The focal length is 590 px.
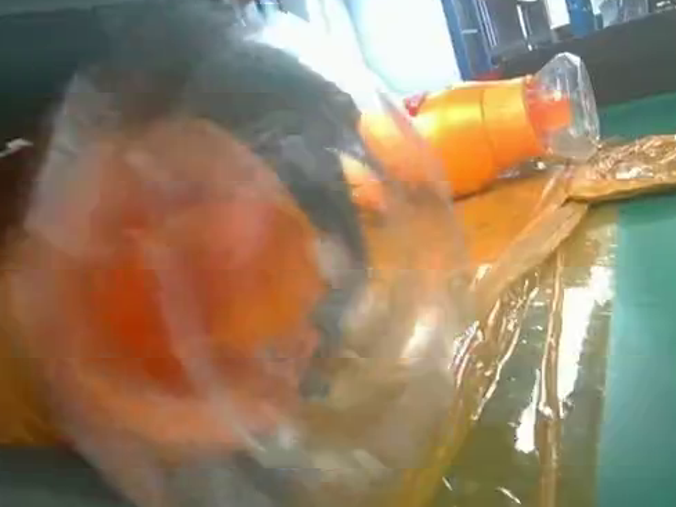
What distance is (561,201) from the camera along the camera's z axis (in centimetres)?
29.5

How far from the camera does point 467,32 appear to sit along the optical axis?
2.470m

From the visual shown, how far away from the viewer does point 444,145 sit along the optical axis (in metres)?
0.377

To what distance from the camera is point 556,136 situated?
36.2 centimetres

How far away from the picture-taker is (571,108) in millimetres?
352

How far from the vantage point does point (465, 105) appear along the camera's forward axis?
1.217 ft

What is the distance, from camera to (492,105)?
1.200 ft
